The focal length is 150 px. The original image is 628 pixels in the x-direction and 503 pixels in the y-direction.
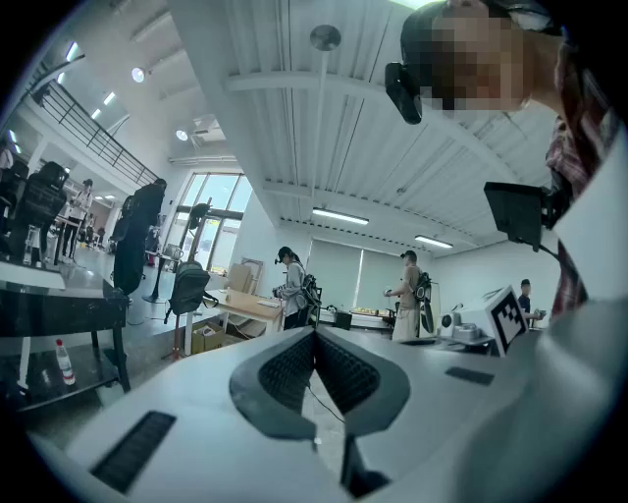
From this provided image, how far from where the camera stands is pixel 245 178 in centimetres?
517.3

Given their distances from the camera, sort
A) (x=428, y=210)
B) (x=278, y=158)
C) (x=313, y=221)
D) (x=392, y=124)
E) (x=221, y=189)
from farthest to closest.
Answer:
(x=221, y=189), (x=313, y=221), (x=428, y=210), (x=278, y=158), (x=392, y=124)

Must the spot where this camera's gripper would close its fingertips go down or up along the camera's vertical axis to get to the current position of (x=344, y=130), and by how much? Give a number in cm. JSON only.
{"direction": "up", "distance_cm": 150.8}

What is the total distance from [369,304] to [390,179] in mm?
3818

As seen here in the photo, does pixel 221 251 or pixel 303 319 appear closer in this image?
pixel 303 319

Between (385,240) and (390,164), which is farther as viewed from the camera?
(385,240)

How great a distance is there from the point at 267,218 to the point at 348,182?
3025 mm

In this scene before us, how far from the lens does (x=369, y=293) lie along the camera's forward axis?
459.1cm

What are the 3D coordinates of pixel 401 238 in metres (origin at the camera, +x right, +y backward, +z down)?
(2.818, -4.242, -0.475)

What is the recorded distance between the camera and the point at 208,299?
51.30 inches

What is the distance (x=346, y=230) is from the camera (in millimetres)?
4597

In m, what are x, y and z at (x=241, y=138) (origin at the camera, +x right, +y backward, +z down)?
(-0.927, -1.571, -1.529)

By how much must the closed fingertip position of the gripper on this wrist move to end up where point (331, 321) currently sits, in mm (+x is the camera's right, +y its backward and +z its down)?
(576, -4153, 2026)

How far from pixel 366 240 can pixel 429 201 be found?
8.282 ft

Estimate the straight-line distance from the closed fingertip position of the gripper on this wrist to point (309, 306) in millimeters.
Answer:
1800

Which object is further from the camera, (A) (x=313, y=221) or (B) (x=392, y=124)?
(A) (x=313, y=221)

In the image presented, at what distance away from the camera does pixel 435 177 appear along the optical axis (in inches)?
66.91

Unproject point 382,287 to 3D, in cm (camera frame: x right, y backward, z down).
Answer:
(234.8, -463.9, 113.9)

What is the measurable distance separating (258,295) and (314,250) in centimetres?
218.5

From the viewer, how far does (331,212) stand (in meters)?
2.895

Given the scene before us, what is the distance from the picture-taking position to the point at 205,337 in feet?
4.298

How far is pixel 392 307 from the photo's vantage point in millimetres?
4558

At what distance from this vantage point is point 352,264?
4686 millimetres

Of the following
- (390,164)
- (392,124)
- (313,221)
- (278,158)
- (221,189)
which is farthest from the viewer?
(221,189)

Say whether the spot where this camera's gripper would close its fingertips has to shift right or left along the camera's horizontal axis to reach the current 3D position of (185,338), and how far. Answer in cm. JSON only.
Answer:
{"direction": "left", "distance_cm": 143.4}

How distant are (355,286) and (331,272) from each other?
91.5 centimetres

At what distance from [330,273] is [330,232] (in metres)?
1.308
